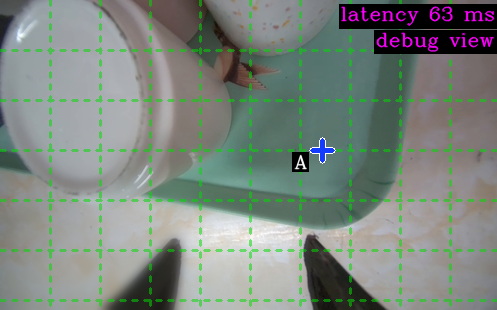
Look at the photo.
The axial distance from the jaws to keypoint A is 5 cm.
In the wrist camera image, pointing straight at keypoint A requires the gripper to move up.
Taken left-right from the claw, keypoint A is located 6 cm right.
